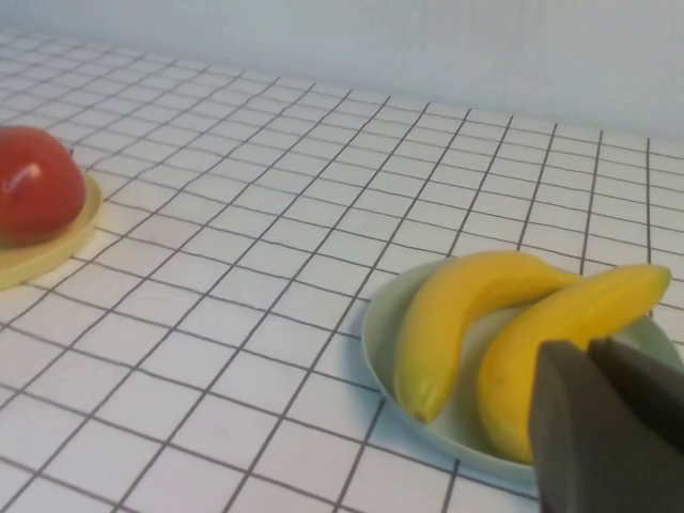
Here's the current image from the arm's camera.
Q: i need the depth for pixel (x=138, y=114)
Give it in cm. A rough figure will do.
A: 70 cm
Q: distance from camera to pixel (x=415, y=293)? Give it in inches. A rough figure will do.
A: 17 in
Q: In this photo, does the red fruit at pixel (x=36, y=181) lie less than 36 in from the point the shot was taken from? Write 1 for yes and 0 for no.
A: 1
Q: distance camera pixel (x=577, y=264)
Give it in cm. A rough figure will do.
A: 50 cm
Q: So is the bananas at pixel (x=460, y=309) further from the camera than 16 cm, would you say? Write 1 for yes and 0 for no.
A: 1
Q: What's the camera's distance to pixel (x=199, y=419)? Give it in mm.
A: 349 mm
